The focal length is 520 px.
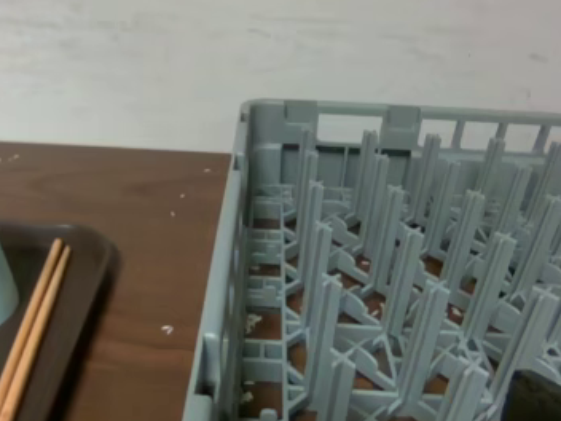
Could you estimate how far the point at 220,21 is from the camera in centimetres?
54.0

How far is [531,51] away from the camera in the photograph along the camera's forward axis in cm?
55.4

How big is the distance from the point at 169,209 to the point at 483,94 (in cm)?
35.6

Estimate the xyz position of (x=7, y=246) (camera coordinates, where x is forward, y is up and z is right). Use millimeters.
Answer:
(408, -29, -225)

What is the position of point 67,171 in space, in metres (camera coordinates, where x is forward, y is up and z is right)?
(0.546, 0.042, -0.231)

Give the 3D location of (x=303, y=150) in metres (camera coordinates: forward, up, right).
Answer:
(0.495, 0.056, 0.021)

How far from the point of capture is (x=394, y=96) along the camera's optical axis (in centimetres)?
57.7

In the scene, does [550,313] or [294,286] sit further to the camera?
[294,286]

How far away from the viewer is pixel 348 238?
17.98 inches

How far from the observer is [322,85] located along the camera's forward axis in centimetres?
57.2

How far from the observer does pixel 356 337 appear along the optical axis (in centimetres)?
33.4

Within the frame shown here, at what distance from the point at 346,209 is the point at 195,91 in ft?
0.72

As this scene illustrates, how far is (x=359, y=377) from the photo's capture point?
12.14 inches

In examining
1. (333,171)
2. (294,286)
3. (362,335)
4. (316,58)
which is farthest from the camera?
(316,58)

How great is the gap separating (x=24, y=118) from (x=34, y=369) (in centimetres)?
38.7

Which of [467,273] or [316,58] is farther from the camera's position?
[316,58]

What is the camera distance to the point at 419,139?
51.5 centimetres

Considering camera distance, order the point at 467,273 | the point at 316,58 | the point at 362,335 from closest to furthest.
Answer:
the point at 362,335 → the point at 467,273 → the point at 316,58

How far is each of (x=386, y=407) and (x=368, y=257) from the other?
0.529ft

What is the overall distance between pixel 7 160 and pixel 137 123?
0.497ft

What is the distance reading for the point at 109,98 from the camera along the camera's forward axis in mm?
578

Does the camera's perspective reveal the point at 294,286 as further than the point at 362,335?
Yes

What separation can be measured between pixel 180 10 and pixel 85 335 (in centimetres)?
35.4
